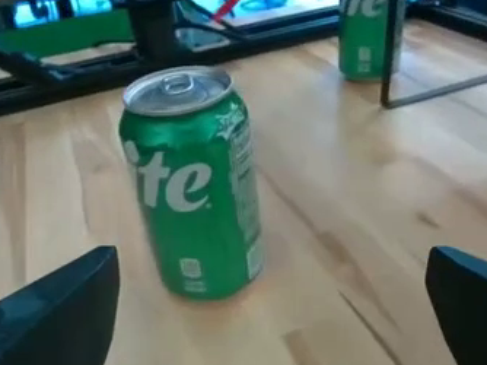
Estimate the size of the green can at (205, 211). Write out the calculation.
Physical size ≈ 12.6 cm
Endpoints: (170, 70), (226, 295)
Size in pixels = √((226 - 170)² + (295 - 70)²) = 232 px
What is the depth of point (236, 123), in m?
0.225
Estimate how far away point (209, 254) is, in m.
0.249
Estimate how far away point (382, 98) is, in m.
0.450
